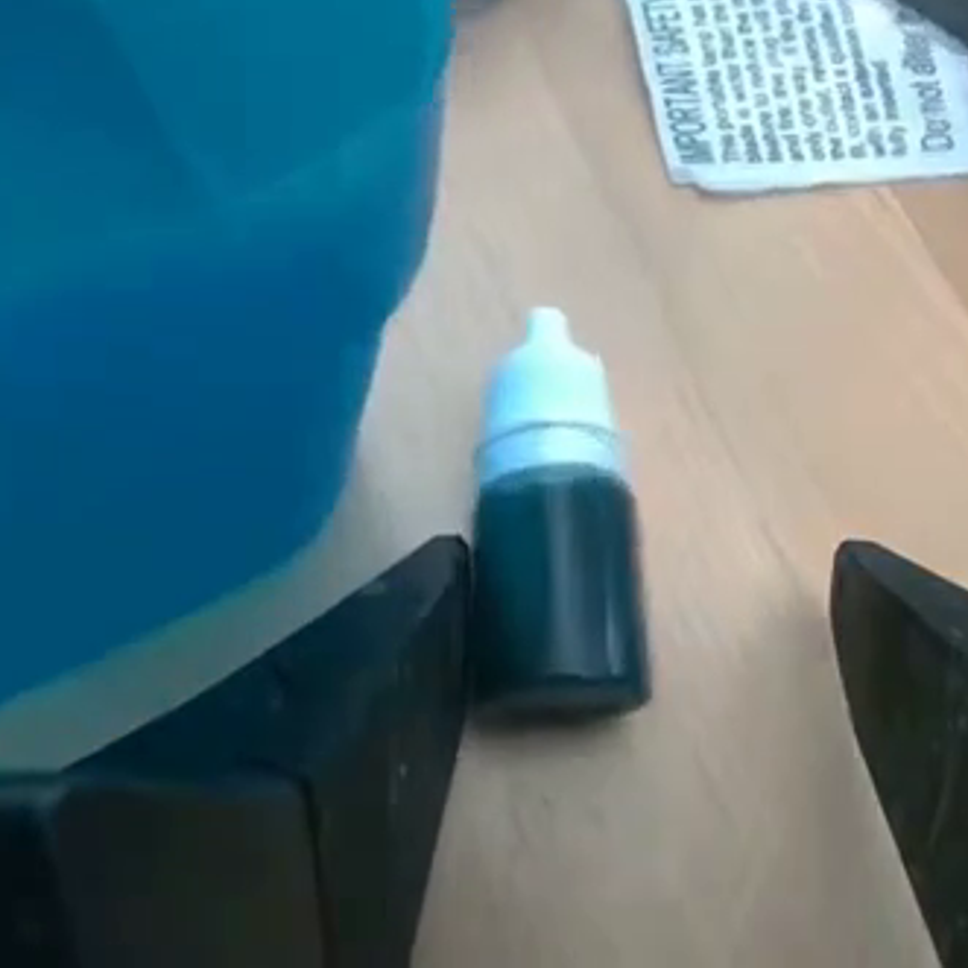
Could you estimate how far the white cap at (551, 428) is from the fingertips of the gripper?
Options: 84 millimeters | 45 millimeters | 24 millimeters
24 millimeters
